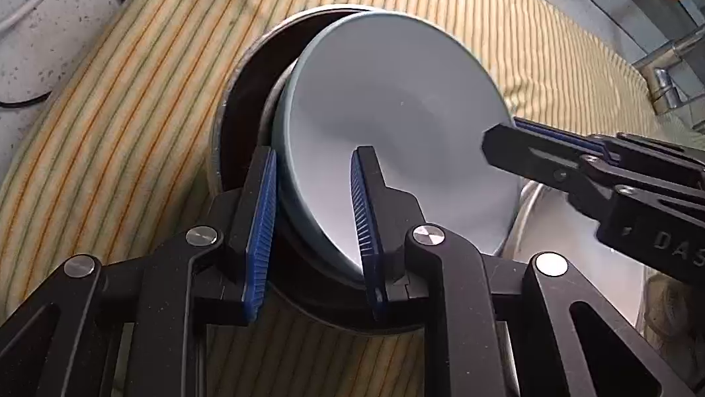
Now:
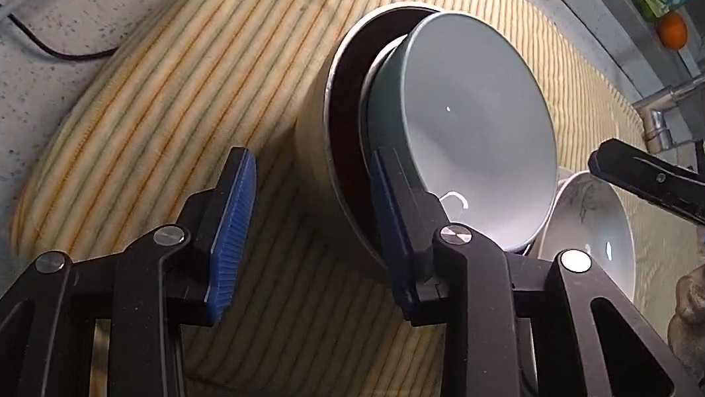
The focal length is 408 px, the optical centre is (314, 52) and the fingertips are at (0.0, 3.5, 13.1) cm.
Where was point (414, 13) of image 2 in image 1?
[328, 18]
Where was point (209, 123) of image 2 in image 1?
[139, 157]
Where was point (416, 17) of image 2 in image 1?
[325, 24]
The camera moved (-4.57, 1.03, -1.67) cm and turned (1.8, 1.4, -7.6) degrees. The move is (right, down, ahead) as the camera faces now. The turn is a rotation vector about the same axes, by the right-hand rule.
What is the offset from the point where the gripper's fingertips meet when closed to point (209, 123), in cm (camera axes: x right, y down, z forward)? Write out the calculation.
Same point in image 1: (139, 157)
Lens distortion: too large to triangulate
Depth ≈ 19.9 cm
Right of the camera ≈ -5.3 cm
Down from the camera ≈ 3.6 cm
From the fingertips = (right, down, depth) − fingertips = (-5.3, 3.6, 19.9) − (0.0, 3.5, 13.1) = (-5.3, 0.1, 6.8) cm
Would the fingertips close on that exact spot? no
